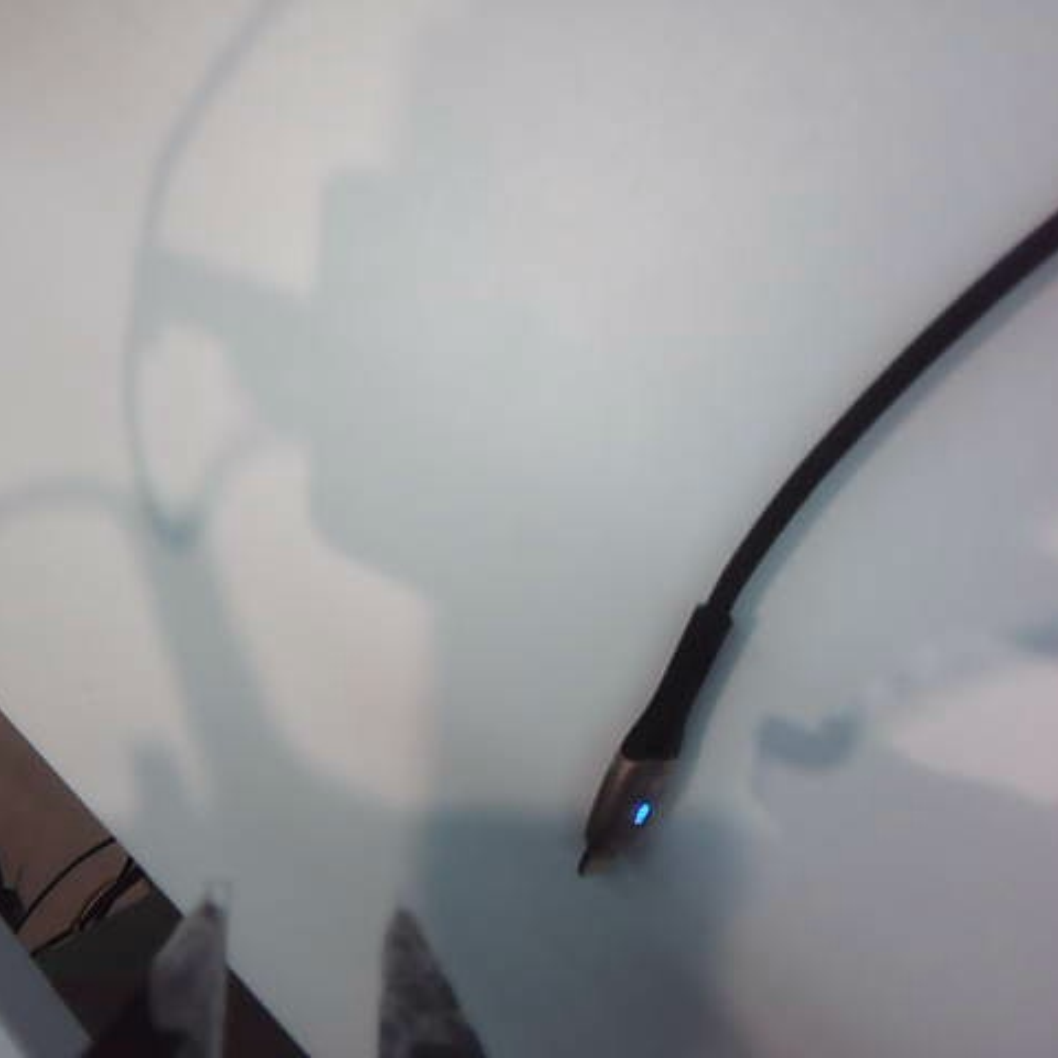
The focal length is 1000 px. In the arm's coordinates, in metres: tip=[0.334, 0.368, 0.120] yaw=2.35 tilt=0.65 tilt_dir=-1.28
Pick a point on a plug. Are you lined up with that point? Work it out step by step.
Plug: at (646, 772)
Going straight down, the gripper lands at: (627, 652)
Gap right in the picture ≈ 0.007 m
Gap up in the picture ≈ -0.016 m
Picture right, in the arm's axes = (cos(yaw), sin(yaw)) = (cos(2.35), sin(2.35)) = (-0.703, 0.711)
Picture up, in the arm's axes = (-sin(yaw), cos(yaw)) = (-0.711, -0.703)
Move = gap right * picture right + gap up * picture up = 0.007 * (-0.703, 0.711) + (-0.016) * (-0.711, -0.703) = (0.006, 0.016) m
Goal = tip + move = (0.334, 0.368) + (0.006, 0.016) = (0.340, 0.384) m
Distance to move = sqrt(0.006^2 + 0.016^2) = 0.017 m
Lined up (within 0.02 m)? 0.017 < 0.02, so yes
